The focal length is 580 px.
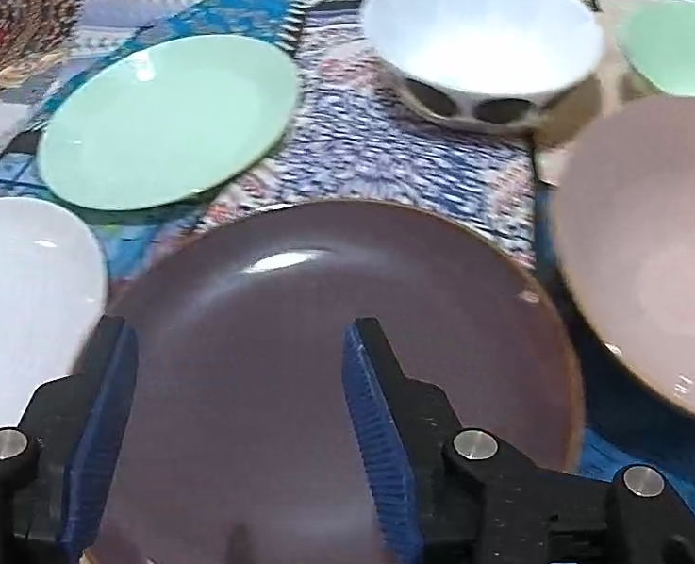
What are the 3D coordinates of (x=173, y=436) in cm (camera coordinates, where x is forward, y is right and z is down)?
(22.1, -6.7, 6.3)

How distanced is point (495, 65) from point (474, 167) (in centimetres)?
10.9

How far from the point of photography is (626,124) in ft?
0.771

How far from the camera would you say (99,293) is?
0.266m

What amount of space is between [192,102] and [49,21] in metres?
0.676

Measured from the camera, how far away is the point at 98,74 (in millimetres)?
403

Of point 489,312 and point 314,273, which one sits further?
point 314,273

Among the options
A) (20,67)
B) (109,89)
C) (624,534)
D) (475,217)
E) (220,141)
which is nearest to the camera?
(624,534)

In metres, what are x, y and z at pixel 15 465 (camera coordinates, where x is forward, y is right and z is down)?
(0.068, -0.044, 0.027)

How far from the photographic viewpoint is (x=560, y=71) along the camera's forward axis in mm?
315

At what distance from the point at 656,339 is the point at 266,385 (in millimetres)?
165

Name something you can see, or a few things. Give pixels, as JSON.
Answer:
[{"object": "brown plate", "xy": [328, 371]}]

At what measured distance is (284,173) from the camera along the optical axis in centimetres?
30.4

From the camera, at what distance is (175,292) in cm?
25.1

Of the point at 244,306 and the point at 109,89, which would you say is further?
the point at 109,89

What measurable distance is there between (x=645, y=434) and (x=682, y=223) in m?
0.104

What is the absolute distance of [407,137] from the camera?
1.043 feet

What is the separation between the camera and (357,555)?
0.185 metres
